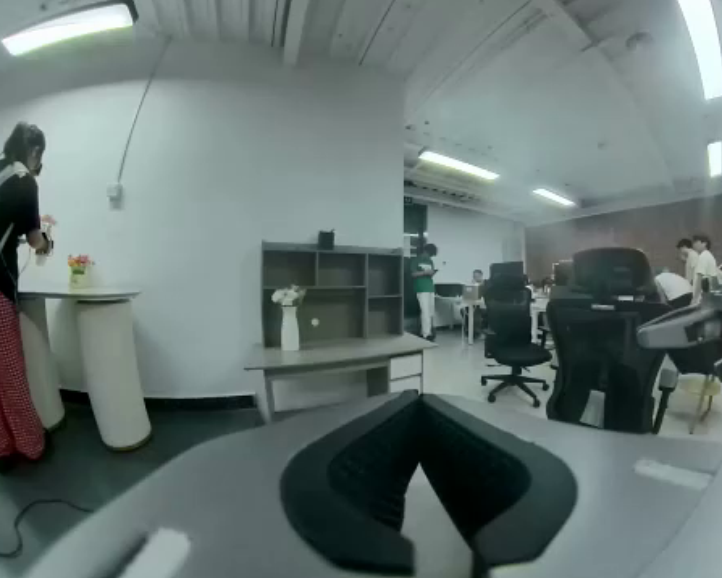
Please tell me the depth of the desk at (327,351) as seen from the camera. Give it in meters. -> 1.33 m
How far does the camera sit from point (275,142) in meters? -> 1.48 m
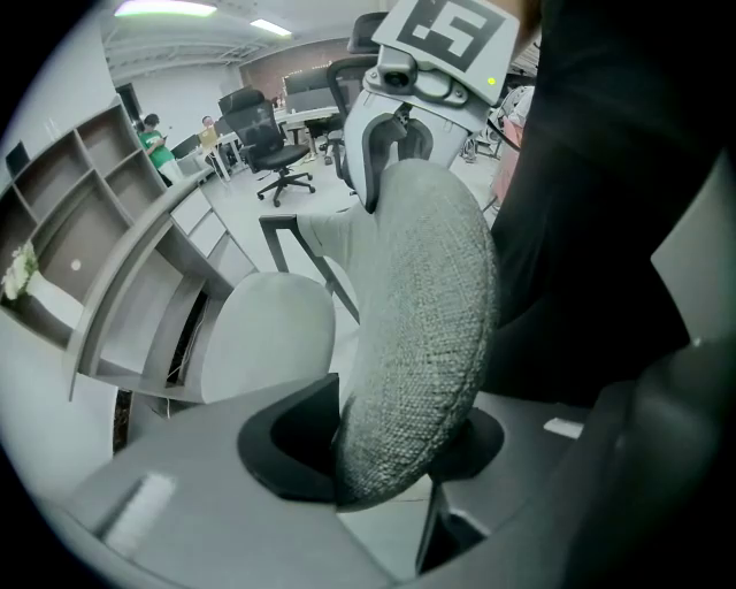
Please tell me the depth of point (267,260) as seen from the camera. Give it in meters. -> 1.18 m
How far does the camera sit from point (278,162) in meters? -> 1.21 m
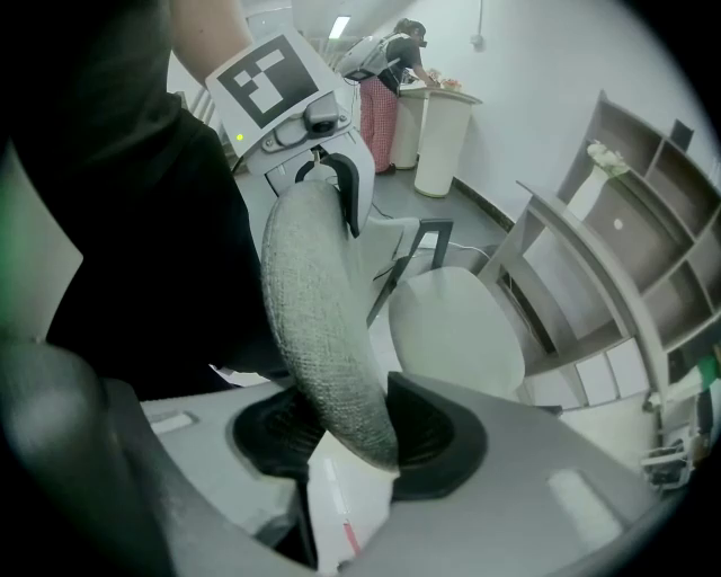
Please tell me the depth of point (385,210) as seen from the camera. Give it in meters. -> 1.07 m
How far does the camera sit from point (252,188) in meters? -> 1.39 m
